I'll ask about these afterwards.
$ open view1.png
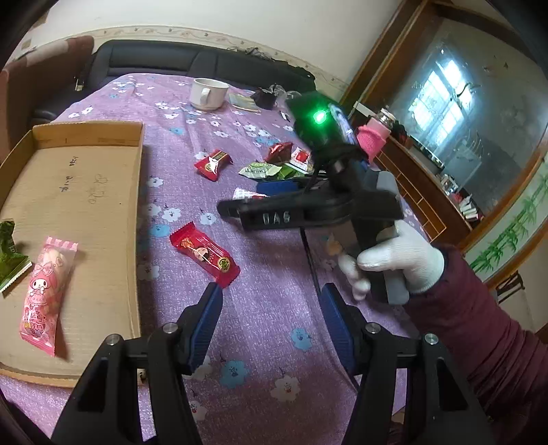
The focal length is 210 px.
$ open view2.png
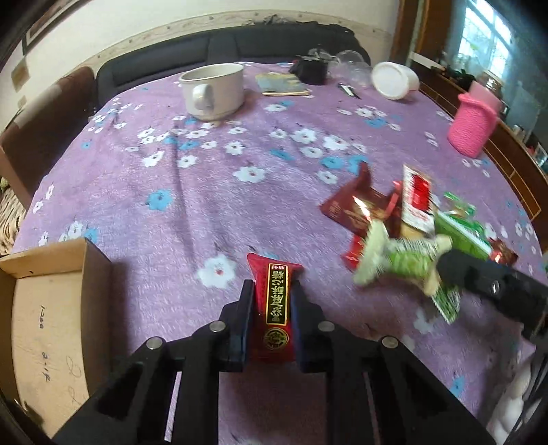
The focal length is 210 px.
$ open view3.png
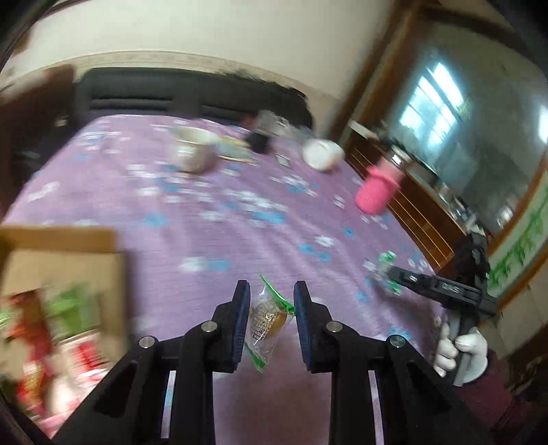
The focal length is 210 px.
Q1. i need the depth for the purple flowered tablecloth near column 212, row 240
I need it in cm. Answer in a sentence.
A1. The purple flowered tablecloth near column 212, row 240 sits 27.1 centimeters from the camera.

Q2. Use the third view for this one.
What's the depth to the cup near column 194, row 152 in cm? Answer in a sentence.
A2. The z-distance from the camera to the cup near column 194, row 152 is 32.2 centimeters.

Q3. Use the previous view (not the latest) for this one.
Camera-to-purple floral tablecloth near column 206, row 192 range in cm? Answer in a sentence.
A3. The distance between the lens and the purple floral tablecloth near column 206, row 192 is 16.8 centimeters.

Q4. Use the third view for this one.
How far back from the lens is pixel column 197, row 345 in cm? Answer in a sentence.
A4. The camera's distance to pixel column 197, row 345 comes out to 6.5 centimeters.

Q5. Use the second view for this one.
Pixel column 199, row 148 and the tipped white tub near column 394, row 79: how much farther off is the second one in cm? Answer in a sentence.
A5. The offset in depth of the tipped white tub near column 394, row 79 relative to pixel column 199, row 148 is 8.4 centimeters.

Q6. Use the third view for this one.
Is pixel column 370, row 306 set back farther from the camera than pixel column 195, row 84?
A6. No

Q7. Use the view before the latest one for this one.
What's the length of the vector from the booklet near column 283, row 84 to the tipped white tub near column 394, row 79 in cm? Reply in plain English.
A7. Straight-line distance, the booklet near column 283, row 84 to the tipped white tub near column 394, row 79: 23.0 centimeters.

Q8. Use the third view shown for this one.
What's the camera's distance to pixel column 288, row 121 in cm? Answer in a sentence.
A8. Relative to the camera, pixel column 288, row 121 sits at a depth of 142.0 centimeters.

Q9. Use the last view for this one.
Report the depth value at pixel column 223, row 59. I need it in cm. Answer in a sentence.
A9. Pixel column 223, row 59 appears at a camera distance of 113.9 centimeters.

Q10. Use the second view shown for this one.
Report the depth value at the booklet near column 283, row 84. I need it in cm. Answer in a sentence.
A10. The depth at the booklet near column 283, row 84 is 30.7 centimeters.

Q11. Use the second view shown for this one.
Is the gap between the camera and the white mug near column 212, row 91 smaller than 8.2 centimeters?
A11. No

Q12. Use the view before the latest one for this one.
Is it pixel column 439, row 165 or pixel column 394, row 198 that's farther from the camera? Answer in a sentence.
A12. Of the two, pixel column 439, row 165 and pixel column 394, row 198, the farther is pixel column 439, row 165.

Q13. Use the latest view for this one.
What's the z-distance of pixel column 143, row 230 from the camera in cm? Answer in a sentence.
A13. The distance from the camera to pixel column 143, row 230 is 23.5 centimeters.

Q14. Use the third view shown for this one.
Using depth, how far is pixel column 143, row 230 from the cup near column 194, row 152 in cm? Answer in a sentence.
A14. From pixel column 143, row 230 to the cup near column 194, row 152 it is 16.0 centimeters.

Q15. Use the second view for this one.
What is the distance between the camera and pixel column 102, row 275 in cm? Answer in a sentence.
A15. The depth at pixel column 102, row 275 is 11.3 centimeters.

